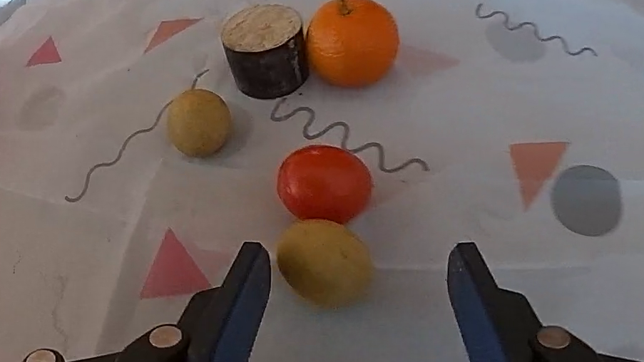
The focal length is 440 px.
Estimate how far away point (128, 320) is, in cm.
12.4
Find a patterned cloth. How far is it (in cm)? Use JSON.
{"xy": [581, 65], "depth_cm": 19.5}
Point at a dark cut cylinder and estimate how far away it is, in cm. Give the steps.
Location: (265, 51)
Edge pixels: (227, 60), (305, 43)
Apparent size = √((305 − 227)² + (60 − 43)²) = 80 px
Physical size ≈ 3.3 cm
Distance from the camera = focal length × physical size ÷ apparent size = 440 × 3.3 ÷ 80 = 18.1 cm
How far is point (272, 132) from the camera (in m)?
0.175
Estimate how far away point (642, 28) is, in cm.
19.1
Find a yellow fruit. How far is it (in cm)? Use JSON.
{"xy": [326, 271], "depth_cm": 12.0}
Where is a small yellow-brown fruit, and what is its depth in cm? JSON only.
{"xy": [199, 122], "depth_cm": 15.7}
